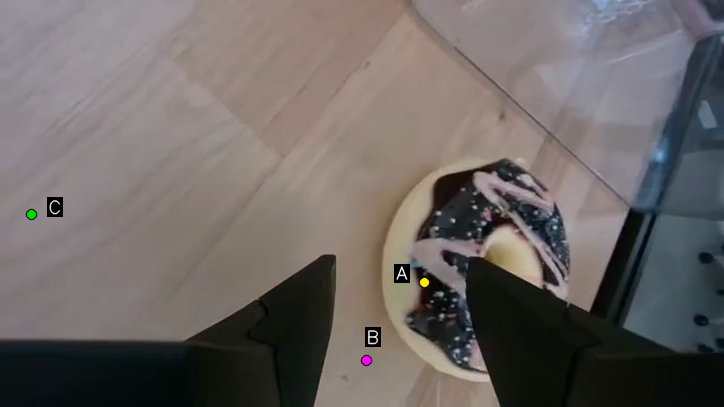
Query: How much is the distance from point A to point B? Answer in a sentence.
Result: The distance separating point A and point B is roughly 4.1cm.
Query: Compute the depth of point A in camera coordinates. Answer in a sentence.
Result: Measured from the camera, point A is 13.1cm away.
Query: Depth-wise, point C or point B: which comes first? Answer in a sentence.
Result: Between point C and point B, the one that comes first in depth is point C.
